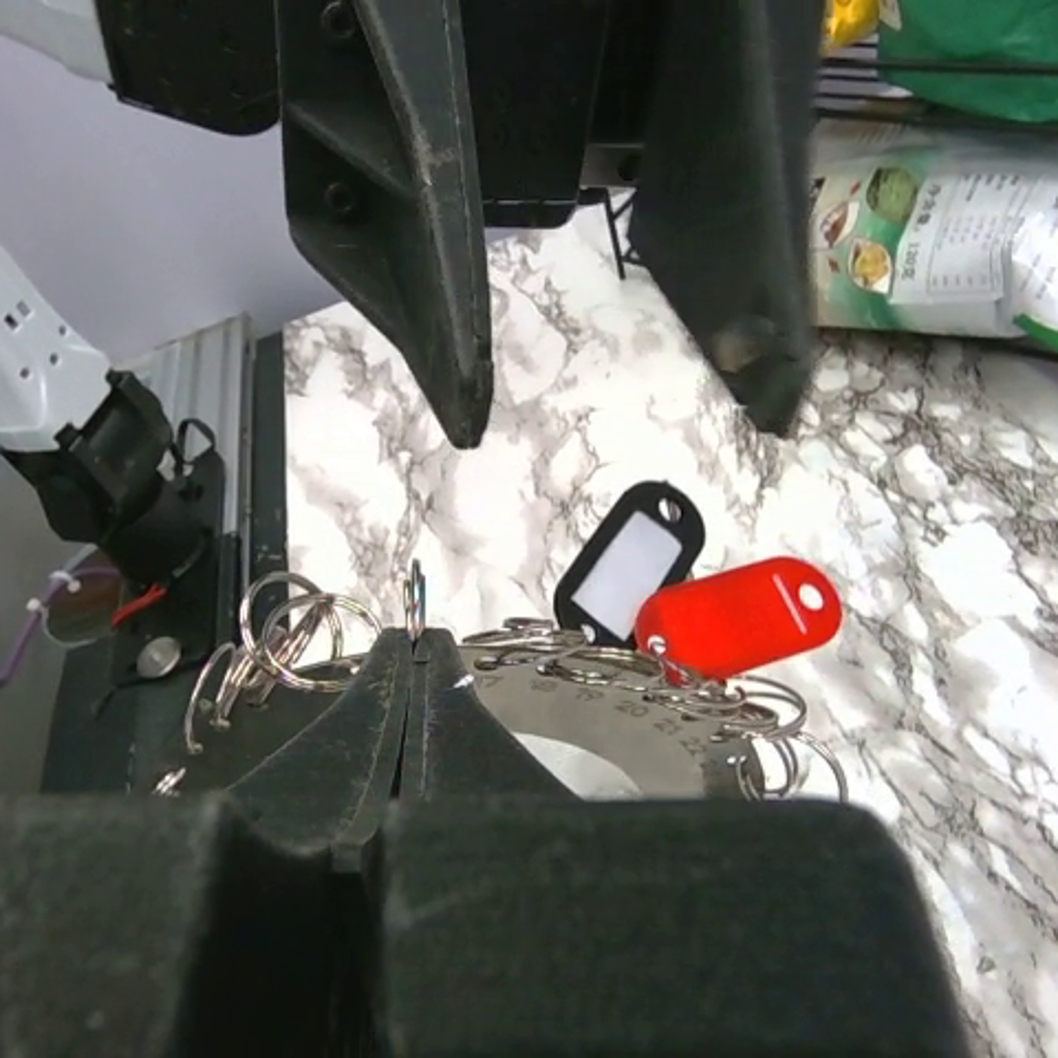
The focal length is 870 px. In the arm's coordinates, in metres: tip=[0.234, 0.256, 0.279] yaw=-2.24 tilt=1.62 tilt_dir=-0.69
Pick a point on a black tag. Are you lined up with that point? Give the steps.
Black tag: at (646, 545)
Going straight down, the gripper lands at: (633, 1025)
Offset right in the picture: about 0.041 m
Offset up in the picture: about 0.041 m
Picture right, in the arm's axes = (cos(yaw), sin(yaw)) = (cos(-2.24), sin(-2.24)) = (-0.620, -0.784)
Picture up, in the arm's axes = (-sin(yaw), cos(yaw)) = (0.784, -0.620)
Move = offset right * picture right + offset up * picture up = 0.041 * (-0.620, -0.784) + 0.041 * (0.784, -0.620) = (0.007, -0.058) m
Target = tip + move = (0.234, 0.256) + (0.007, -0.058) = (0.241, 0.198) m
Distance to move = sqrt(0.007^2 + (-0.058)^2) = 0.058 m
Lined up (within 0.02 m)? 0.058 >= 0.02, so no
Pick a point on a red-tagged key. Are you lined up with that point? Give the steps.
Red-tagged key: at (743, 618)
Going straight down, the gripper lands at: (633, 1025)
Offset right in the picture: about 0.058 m
Offset up in the picture: about 0.025 m
Picture right, in the arm's axes = (cos(yaw), sin(yaw)) = (cos(-2.24), sin(-2.24)) = (-0.620, -0.784)
Picture up, in the arm's axes = (-sin(yaw), cos(yaw)) = (0.784, -0.620)
Move = offset right * picture right + offset up * picture up = 0.058 * (-0.620, -0.784) + 0.025 * (0.784, -0.620) = (-0.016, -0.061) m
Target = tip + move = (0.234, 0.256) + (-0.016, -0.061) = (0.218, 0.195) m
Distance to move = sqrt((-0.016)^2 + (-0.061)^2) = 0.063 m
Lined up (within 0.02 m)? 0.063 >= 0.02, so no
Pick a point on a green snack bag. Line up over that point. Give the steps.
Green snack bag: at (973, 38)
Going straight down, the gripper lands at: (633, 1025)
Offset right in the picture: about 0.229 m
Offset up in the picture: about 0.331 m
Picture right, in the arm's axes = (cos(yaw), sin(yaw)) = (cos(-2.24), sin(-2.24)) = (-0.620, -0.784)
Picture up, in the arm's axes = (-sin(yaw), cos(yaw)) = (0.784, -0.620)
Move = offset right * picture right + offset up * picture up = 0.229 * (-0.620, -0.784) + 0.331 * (0.784, -0.620) = (0.118, -0.385) m
Target = tip + move = (0.234, 0.256) + (0.118, -0.385) = (0.352, -0.129) m
Distance to move = sqrt(0.118^2 + (-0.385)^2) = 0.403 m
Lined up to begin with (within 0.02 m)? 0.403 >= 0.02, so no
